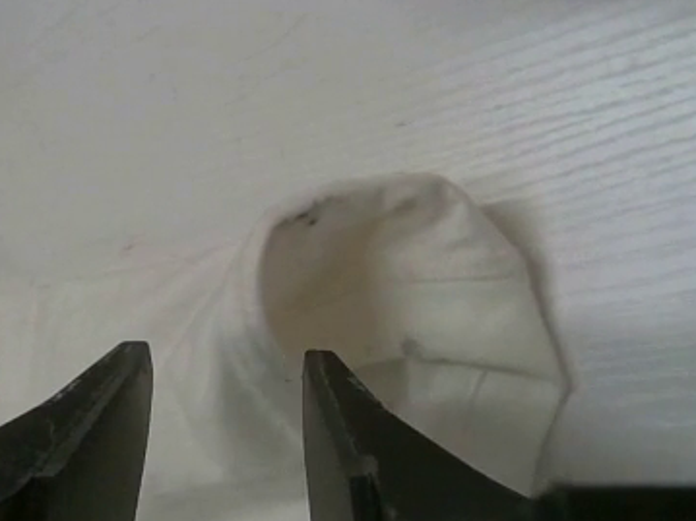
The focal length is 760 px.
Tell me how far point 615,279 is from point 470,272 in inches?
1.27

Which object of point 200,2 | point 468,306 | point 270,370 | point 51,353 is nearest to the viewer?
point 270,370

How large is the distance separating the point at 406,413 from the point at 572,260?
0.06 meters

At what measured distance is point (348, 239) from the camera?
0.18 metres

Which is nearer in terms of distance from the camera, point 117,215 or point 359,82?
point 359,82

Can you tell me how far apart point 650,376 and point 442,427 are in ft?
0.17

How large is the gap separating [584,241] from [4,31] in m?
0.27

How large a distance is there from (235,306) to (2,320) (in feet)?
0.68

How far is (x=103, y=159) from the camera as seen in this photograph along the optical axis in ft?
0.94

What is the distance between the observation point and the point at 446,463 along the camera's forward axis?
91 millimetres

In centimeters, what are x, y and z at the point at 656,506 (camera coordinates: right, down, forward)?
(1.4, 1.1, 3.6)

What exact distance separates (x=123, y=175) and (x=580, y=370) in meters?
0.18

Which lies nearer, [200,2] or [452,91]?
[452,91]

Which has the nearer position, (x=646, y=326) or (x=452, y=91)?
(x=646, y=326)

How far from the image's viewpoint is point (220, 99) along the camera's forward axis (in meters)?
0.25

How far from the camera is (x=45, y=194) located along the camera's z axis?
0.31 meters

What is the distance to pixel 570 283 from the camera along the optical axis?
183 mm

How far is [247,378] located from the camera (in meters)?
0.17

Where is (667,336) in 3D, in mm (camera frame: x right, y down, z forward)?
(68, 16, 171)

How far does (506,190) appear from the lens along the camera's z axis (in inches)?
7.59

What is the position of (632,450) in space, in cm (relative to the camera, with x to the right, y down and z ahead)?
(6.2, 4.2, 17.4)

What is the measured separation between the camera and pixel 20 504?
0.234 feet

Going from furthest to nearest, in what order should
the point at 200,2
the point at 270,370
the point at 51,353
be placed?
1. the point at 51,353
2. the point at 200,2
3. the point at 270,370
